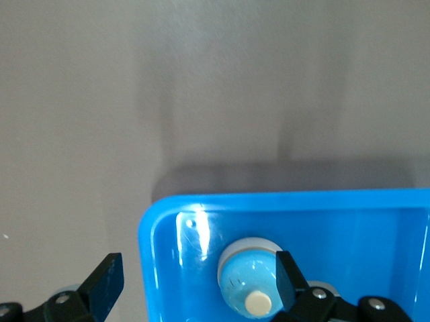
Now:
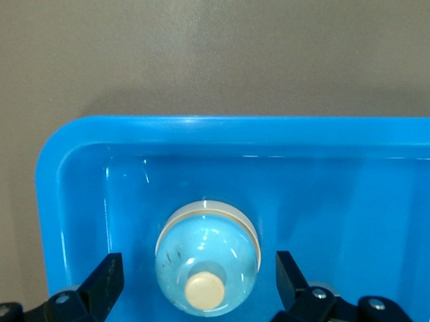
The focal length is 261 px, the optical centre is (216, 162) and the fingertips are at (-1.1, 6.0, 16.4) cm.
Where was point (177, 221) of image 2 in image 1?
[232, 255]
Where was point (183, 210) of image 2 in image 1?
[234, 246]
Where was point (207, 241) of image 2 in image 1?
[255, 269]
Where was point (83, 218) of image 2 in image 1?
[166, 256]
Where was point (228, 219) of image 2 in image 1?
[267, 252]
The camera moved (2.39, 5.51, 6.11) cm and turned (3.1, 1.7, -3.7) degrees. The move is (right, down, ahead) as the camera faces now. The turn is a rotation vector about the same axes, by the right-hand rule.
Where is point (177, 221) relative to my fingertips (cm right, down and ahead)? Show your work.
Match in image 1: (232, 255)
Lens distortion: small
Corrected for the turn = (232, 255) rotated by (-3.1, -1.7, 3.7) degrees = (218, 272)
Disparity in y = 272 − 221 = 51 px
Pixels from centre = 272 − 162 = 110 px
Depth = (focal length × move down − pixels from centre × move ahead) / disparity = (261 × 5.51 − 110 × 6.11) / 51 = (1438.11 − 672.1) / 51 = 766.01 / 51 = 15.0 cm
Right of the camera = (x − centre x) × depth / focal length = (177 − 216) × 15.0 / 261 = -2.2 cm
Down from the camera = (y − centre y) × depth / focal length = (221 − 162) × 15.0 / 261 = 3.4 cm
Offset = (right, down, depth) − fingertips = (-2.2, 3.4, 15.0) − (-1.1, 6.0, 16.4) = (-1.1, -2.6, -1.4) cm
Would the fingertips close on that exact spot? no
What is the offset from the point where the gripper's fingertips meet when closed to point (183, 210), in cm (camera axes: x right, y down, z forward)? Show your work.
Match in image 1: (234, 246)
Lens distortion: small
Corrected for the turn = (234, 246) rotated by (-3.1, -1.7, 3.7) degrees = (220, 263)
Disparity in y = 263 − 210 = 53 px
Pixels from centre = 263 − 162 = 101 px
Depth = (focal length × move down − pixels from centre × move ahead) / disparity = (261 × 5.51 − 101 × 6.11) / 53 = (1438.11 − 617.11) / 53 = 821 / 53 = 15.5 cm
Right of the camera = (x − centre x) × depth / focal length = (183 − 216) × 15.5 / 261 = -2.0 cm
Down from the camera = (y − centre y) × depth / focal length = (210 − 162) × 15.5 / 261 = 2.9 cm
Offset = (right, down, depth) − fingertips = (-2.0, 2.9, 15.5) − (-1.1, 6.0, 16.4) = (-0.9, -3.1, -0.9) cm
Would the fingertips close on that exact spot? no
